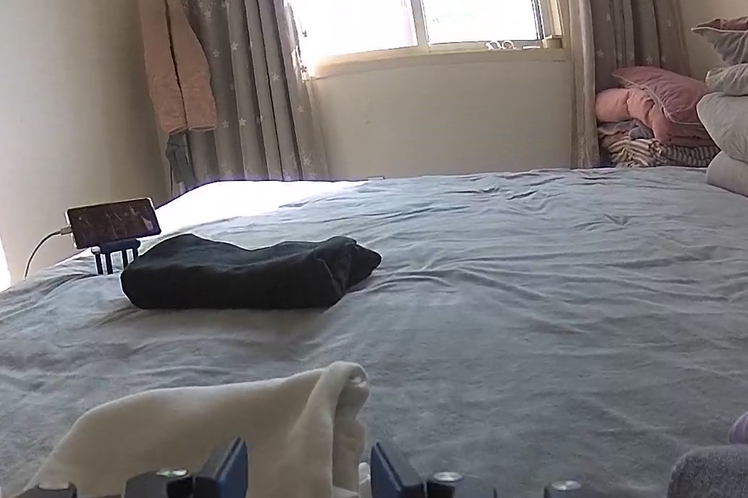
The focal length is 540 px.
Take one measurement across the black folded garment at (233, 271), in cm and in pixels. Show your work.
Physical size ≈ 30.3 cm
Edges: (121, 271), (372, 271)
Size in the image = 372 - 121 = 251 px
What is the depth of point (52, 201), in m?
1.82
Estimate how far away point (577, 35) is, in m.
1.99
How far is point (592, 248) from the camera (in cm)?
64.9
